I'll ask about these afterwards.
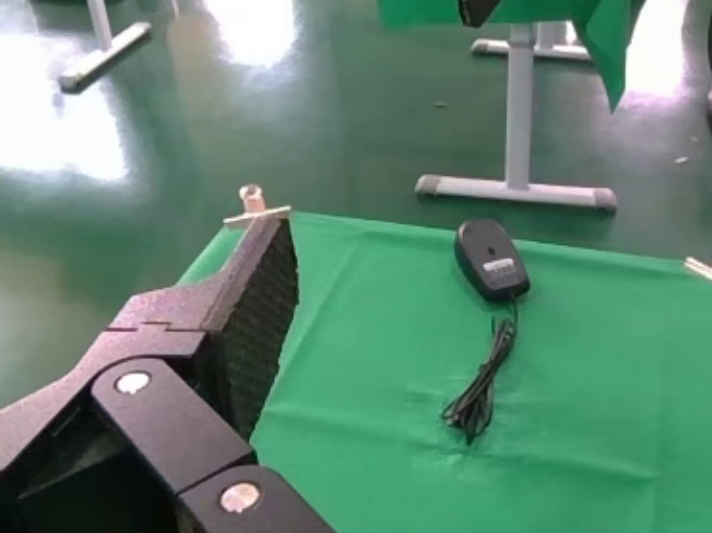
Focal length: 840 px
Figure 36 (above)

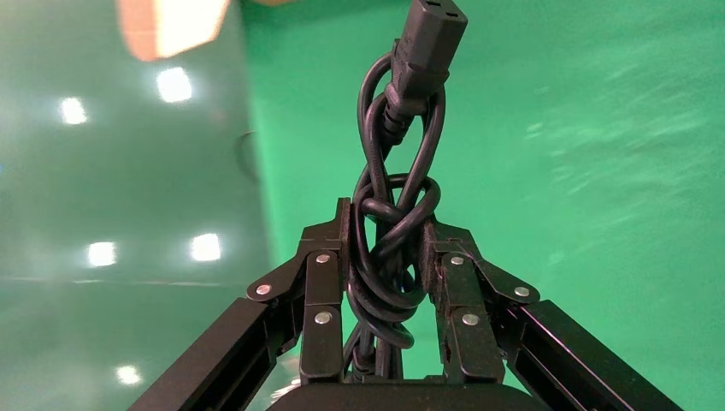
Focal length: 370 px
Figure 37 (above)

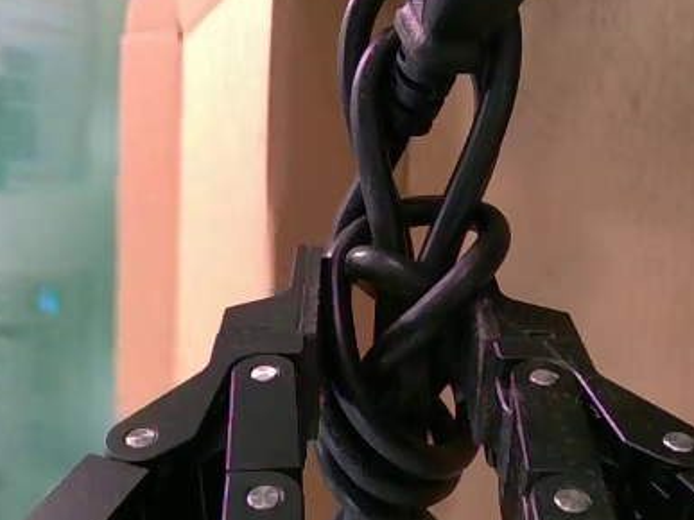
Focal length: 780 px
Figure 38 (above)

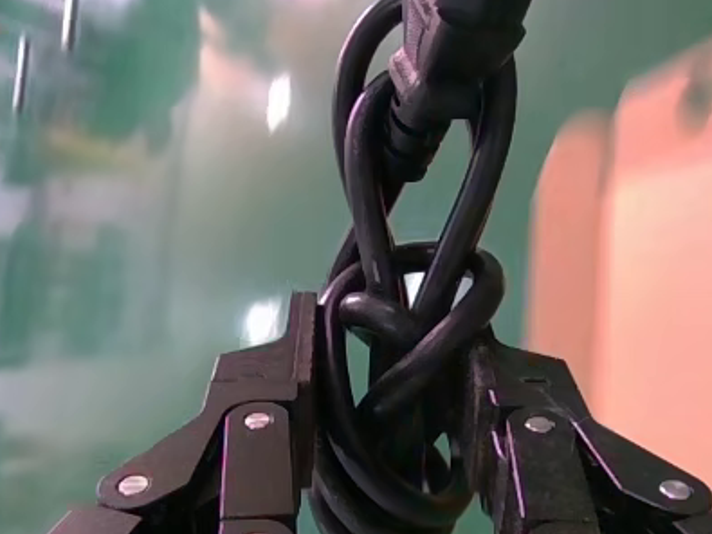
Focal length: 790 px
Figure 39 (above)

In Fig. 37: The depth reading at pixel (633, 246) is 13 inches.
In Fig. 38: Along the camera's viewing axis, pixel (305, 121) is 10 inches out.
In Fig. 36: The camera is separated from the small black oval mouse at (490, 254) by 32 inches.
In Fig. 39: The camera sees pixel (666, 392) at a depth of 17 inches.
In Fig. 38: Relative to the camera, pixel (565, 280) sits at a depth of 9 inches.
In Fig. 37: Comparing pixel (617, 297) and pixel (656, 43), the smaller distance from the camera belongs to pixel (656, 43).
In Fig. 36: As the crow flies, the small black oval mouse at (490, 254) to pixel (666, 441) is 10 inches.
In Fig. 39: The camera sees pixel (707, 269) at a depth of 16 inches.
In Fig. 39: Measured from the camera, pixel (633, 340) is 17 inches away.
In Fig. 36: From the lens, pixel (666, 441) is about 27 inches away.
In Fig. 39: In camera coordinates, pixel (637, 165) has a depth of 18 inches.
